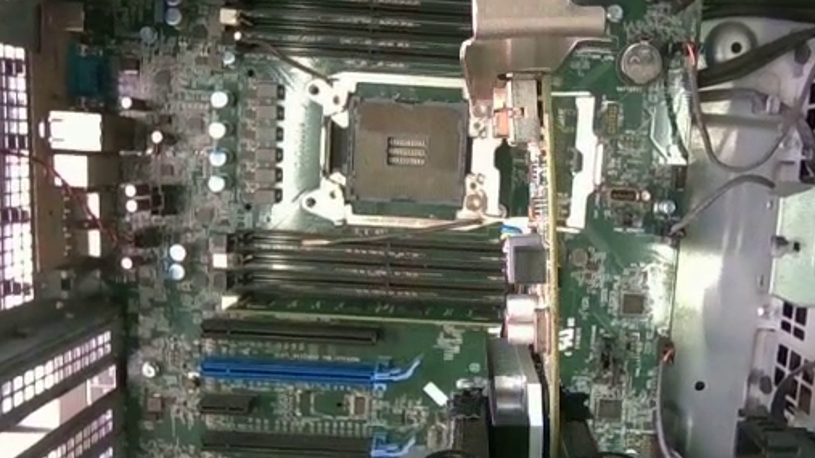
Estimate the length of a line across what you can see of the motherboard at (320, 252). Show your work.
Physical span ≈ 28.3 cm
Opposite edges: (118, 247), (675, 262)
Apparent span = √((675 - 118)² + (262 - 247)²) = 557 px
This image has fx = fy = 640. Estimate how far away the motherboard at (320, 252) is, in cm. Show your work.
Distance = focal length × physical span / apparent span = 640 × 28.3 / 557 = 32.5 cm
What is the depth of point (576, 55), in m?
0.315
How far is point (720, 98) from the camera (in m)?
0.335
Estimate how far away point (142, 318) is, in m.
0.325
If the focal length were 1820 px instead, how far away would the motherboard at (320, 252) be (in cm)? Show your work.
Distance = focal length × physical span / apparent span = 1820 × 28.3 / 557 = 92.5 cm
